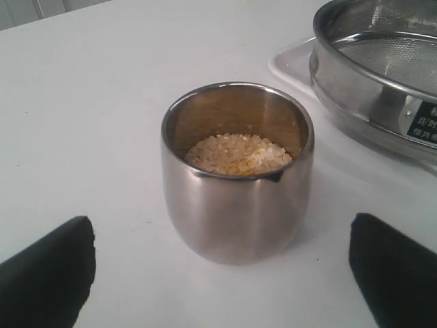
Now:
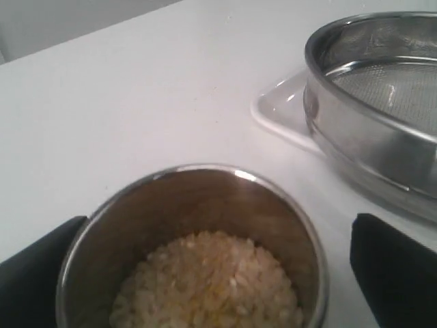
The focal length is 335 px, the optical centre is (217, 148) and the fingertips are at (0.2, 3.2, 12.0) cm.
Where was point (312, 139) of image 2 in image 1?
[311, 88]
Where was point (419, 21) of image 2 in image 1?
[422, 2]
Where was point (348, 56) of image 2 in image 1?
[353, 28]
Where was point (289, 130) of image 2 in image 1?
[295, 80]
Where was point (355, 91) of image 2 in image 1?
[356, 58]
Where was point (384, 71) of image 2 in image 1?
[386, 44]
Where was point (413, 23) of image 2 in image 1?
[416, 3]
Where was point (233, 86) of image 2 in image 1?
[257, 44]
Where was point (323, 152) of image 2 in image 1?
[318, 99]
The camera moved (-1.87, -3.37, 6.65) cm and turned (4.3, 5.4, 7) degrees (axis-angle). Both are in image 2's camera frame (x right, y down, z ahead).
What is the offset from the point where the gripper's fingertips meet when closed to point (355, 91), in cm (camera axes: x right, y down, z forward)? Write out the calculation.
In image 1: (356, 58)
Lens distortion: small
With the camera's turn undone = (356, 58) rotated by (-4.3, -5.4, -7) degrees = (308, 73)
Parallax in x = 308 - 355 = -47 px
Pixels from centre = 308 - 217 = 91 px
Depth = (focal length × move right - pixels from centre × move ahead) / parallax = (335 × (-1.87) - 91 × 6.65) / (-47) = (-626.45 - 605.15) / (-47) = -1231.6 / (-47) = 26.2 cm
Right of the camera = (x - centre x) × depth / focal length = (355 - 217) × 26.2 / 335 = 10.8 cm
Down from the camera = (y - centre y) × depth / focal length = (91 - 148) × 26.2 / 335 = -4.5 cm
From the fingertips = (right, down, depth) - fingertips = (10.8, -4.5, 26.2) - (0.2, 3.2, 12.0) = (10.6, -7.7, 14.2) cm
If I closed now, would that point be between the fingertips? no
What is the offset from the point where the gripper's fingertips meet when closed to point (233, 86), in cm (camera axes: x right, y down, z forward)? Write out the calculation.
In image 1: (257, 44)
Lens distortion: small
With the camera's turn undone = (257, 44) rotated by (-4.3, -5.4, -7) degrees = (214, 69)
Parallax in x = 214 - 233 = -19 px
Pixels from centre = 214 - 217 = -3 px
Depth = (focal length × move right - pixels from centre × move ahead) / parallax = (335 × (-1.87) - (-3) × 6.65) / (-19) = (-626.45 - (-19.95)) / (-19) = -606.5 / (-19) = 31.9 cm
Right of the camera = (x - centre x) × depth / focal length = (233 - 217) × 31.9 / 335 = 1.5 cm
Down from the camera = (y - centre y) × depth / focal length = (86 - 148) × 31.9 / 335 = -5.9 cm
From the fingertips = (right, down, depth) - fingertips = (1.5, -5.9, 31.9) - (0.2, 3.2, 12.0) = (1.3, -9.1, 19.9) cm
If I closed now, would that point be between the fingertips? no
